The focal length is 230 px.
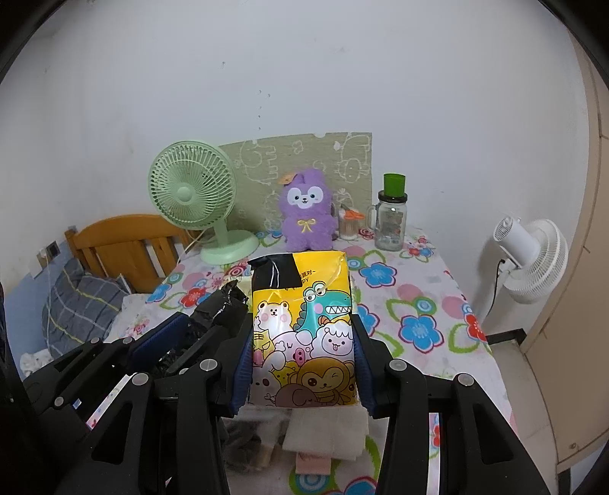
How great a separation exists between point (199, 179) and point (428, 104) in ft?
2.01

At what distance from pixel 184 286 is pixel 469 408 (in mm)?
578

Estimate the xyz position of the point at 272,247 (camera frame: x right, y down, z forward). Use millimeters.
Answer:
(-82, -38, 637)

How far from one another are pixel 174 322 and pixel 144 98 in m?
0.81

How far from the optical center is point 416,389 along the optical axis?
6.1 cm

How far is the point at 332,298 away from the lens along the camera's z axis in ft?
0.33

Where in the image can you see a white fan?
[528,259]

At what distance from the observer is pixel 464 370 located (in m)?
0.26

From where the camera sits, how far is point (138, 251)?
798mm

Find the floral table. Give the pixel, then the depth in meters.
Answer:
(418,305), 0.395 meters

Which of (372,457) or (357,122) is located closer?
(372,457)

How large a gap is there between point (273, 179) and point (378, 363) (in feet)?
2.09

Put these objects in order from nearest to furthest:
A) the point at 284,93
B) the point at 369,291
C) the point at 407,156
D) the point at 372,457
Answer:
the point at 372,457 → the point at 369,291 → the point at 284,93 → the point at 407,156

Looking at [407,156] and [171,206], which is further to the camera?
[407,156]

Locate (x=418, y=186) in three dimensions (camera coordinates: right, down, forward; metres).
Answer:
(0.338, -0.217, 0.601)

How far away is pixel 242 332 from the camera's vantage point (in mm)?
98

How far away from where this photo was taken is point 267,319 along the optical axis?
10.3 cm

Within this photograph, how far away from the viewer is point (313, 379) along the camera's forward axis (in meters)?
0.09

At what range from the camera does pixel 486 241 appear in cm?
65.0
